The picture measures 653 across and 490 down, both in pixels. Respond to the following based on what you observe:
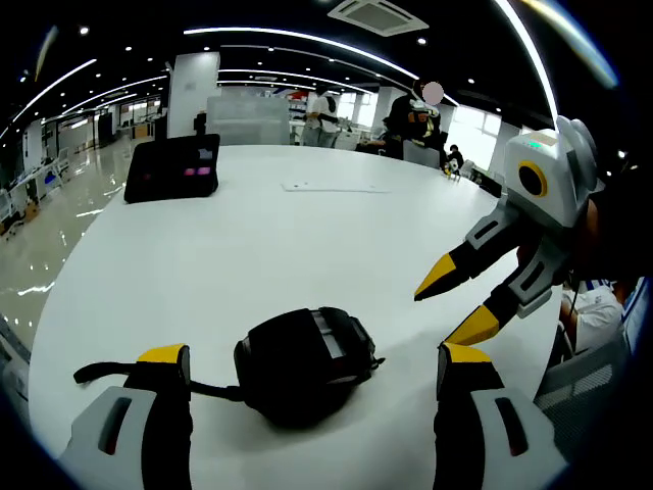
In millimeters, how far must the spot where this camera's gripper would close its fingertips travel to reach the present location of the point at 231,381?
93

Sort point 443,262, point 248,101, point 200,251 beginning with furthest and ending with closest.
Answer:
point 248,101, point 200,251, point 443,262

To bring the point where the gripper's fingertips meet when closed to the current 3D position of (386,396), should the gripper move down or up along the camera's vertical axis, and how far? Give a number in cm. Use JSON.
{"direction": "down", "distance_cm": 7.4}

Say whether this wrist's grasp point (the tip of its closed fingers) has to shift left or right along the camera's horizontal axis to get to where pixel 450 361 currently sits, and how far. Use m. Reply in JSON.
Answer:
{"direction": "right", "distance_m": 0.057}

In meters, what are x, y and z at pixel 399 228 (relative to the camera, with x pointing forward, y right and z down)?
(0.423, 0.161, -0.043)

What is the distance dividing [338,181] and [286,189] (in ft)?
0.604

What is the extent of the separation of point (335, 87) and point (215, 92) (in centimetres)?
368.5

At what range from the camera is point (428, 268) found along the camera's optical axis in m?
0.322

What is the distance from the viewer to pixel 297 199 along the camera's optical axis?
0.449m

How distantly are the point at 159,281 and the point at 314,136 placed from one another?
3030 mm

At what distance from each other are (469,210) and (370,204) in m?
0.496

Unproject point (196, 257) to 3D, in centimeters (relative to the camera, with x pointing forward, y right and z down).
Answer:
(25.1, -16.4, 1.1)

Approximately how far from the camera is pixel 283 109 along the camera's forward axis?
3.265 ft

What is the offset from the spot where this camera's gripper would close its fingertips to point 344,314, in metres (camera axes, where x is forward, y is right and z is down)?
(0.004, 0.010, -0.021)

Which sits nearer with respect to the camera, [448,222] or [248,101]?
[448,222]

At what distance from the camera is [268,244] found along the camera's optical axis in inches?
12.04

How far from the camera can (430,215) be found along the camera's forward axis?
1.722 feet

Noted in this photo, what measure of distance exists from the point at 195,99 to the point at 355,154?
4479mm

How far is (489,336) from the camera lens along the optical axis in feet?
0.367

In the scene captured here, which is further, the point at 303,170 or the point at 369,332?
the point at 303,170

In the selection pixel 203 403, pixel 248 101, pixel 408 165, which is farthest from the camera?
pixel 408 165

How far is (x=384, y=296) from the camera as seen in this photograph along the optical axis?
0.850 feet

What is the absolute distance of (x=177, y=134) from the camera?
11.258 ft

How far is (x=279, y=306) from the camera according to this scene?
220 mm

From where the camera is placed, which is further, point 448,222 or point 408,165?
point 408,165

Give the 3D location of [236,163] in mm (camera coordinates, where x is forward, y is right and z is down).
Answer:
(625, -275, -276)

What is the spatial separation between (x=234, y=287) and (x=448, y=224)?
53.9cm
